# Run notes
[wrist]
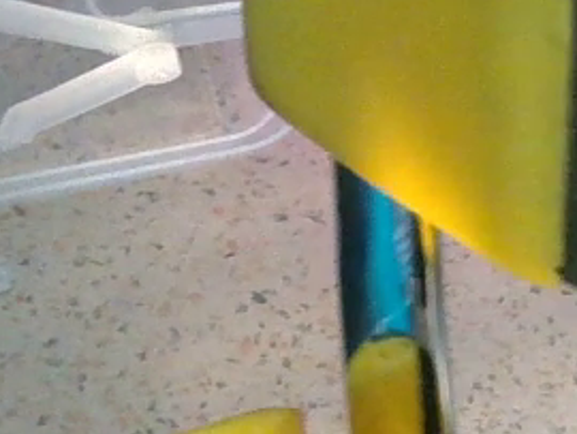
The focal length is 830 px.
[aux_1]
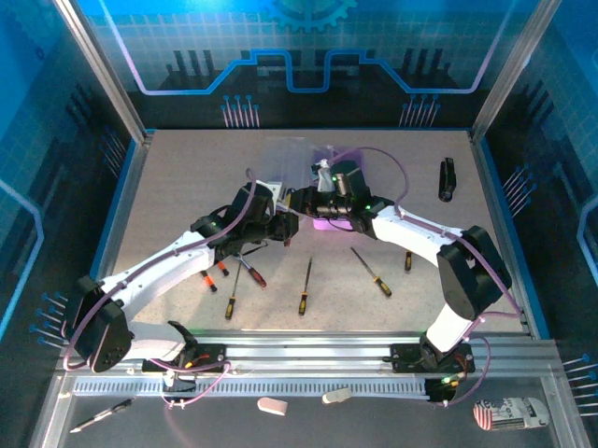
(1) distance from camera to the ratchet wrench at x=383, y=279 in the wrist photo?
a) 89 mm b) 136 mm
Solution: a
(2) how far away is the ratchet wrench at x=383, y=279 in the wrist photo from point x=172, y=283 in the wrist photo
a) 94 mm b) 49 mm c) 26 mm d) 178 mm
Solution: d
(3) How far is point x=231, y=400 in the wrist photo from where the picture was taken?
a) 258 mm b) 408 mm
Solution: a
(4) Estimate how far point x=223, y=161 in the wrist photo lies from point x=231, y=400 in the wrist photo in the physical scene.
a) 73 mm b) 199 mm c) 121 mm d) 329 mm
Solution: a
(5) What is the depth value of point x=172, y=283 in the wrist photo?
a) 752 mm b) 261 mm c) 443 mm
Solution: b
